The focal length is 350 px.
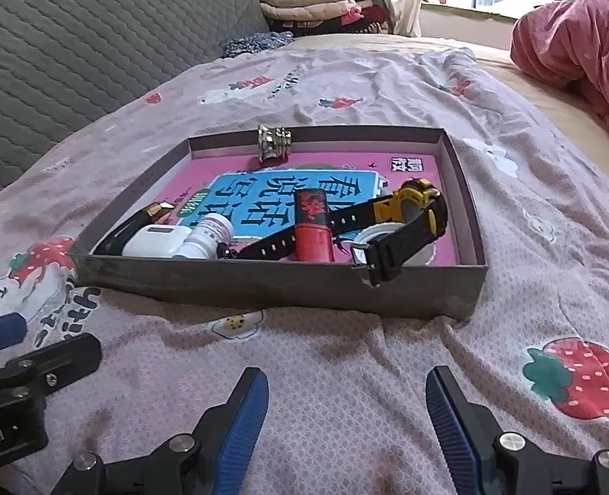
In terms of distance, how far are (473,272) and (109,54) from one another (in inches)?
41.18

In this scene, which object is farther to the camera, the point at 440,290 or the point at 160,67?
the point at 160,67

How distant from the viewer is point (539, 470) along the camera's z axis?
51 mm

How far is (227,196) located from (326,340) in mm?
185

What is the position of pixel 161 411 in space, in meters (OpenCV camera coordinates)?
(-0.080, 0.085, 0.162)

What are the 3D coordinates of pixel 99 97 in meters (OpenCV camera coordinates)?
(-0.558, -0.409, 0.754)

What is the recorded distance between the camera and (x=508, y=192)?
26.7cm

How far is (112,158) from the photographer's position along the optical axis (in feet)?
1.524

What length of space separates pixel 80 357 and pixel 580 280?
0.979 ft

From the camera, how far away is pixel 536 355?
14.9cm

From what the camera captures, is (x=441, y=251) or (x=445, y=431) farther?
(x=441, y=251)

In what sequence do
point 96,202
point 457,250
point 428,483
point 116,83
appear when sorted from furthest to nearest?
point 116,83
point 96,202
point 457,250
point 428,483

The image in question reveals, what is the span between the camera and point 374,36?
1.473 metres

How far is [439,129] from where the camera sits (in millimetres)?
331

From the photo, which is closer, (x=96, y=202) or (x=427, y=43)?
(x=96, y=202)

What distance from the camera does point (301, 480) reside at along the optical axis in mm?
125

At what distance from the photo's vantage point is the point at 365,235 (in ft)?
0.711

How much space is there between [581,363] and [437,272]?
0.100m

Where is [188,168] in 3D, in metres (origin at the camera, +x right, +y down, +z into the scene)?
(-0.139, -0.095, 0.393)

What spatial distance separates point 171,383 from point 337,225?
0.488 ft

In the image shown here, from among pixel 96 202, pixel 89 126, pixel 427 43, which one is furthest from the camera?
pixel 427 43

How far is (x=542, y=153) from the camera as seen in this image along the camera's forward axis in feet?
1.046

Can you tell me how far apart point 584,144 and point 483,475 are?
1.956ft
